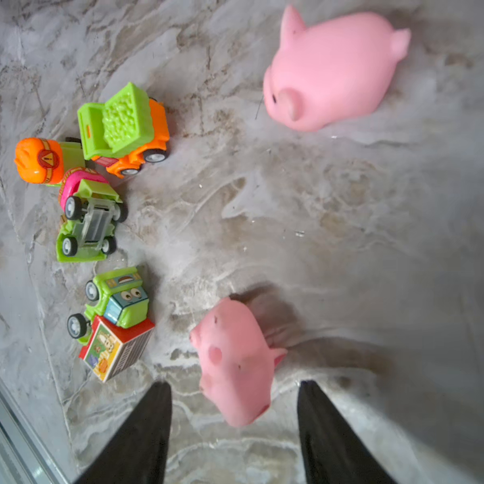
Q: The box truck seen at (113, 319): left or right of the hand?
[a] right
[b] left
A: b
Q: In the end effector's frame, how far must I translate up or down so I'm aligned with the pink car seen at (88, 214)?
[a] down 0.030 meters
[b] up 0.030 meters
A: b
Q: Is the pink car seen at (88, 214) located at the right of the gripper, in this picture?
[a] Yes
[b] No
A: b
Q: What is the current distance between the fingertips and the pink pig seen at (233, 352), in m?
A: 0.015 meters.
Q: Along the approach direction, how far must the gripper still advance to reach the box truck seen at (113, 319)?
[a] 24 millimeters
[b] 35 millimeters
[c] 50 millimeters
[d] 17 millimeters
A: c
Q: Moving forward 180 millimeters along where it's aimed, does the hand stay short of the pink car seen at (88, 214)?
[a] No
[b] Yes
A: a
